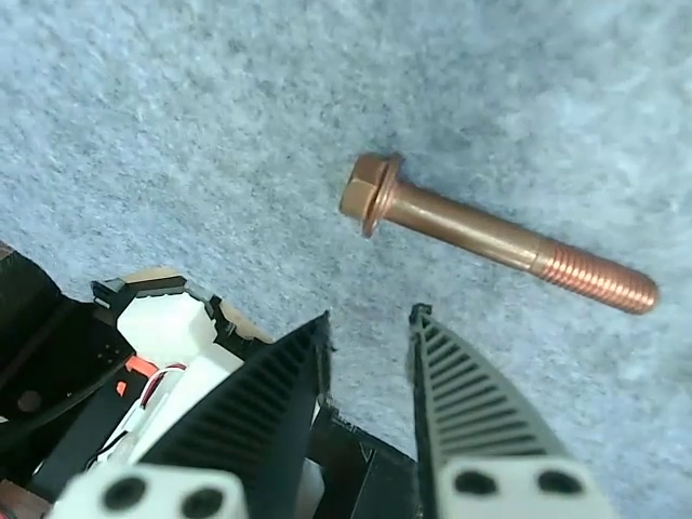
Judging by eye, the bolt seen at (x=492, y=231) is 117 millimeters from the camera.
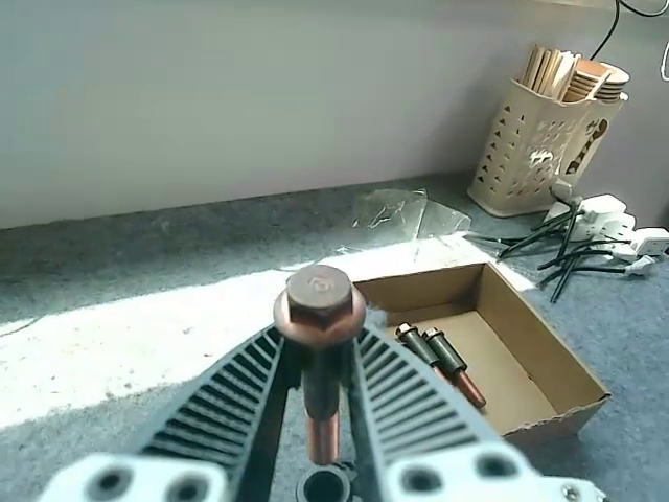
Judging by eye, the copper-coloured bolt seen at (x=320, y=302) is 104 millimeters from the camera.
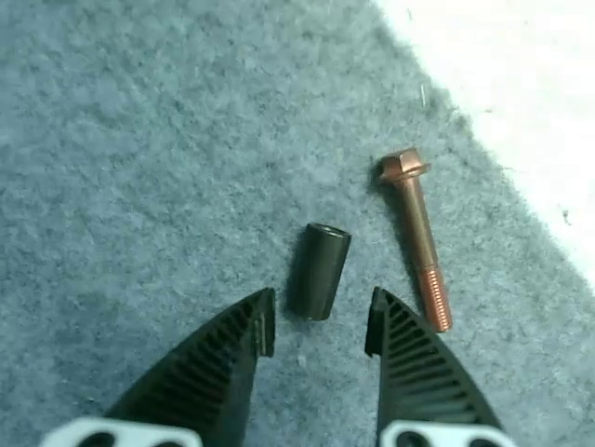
Judging by eye, the spot at pixel (x=122, y=303) is 170 millimeters from the camera.
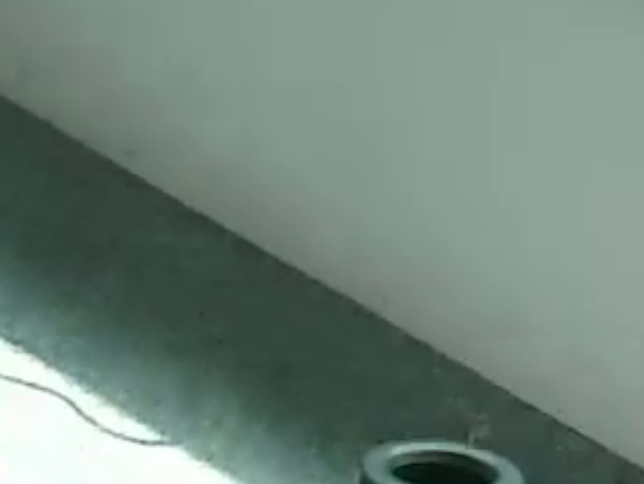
Judging by eye, the spot at pixel (x=24, y=416) is 465 millimeters from the camera.
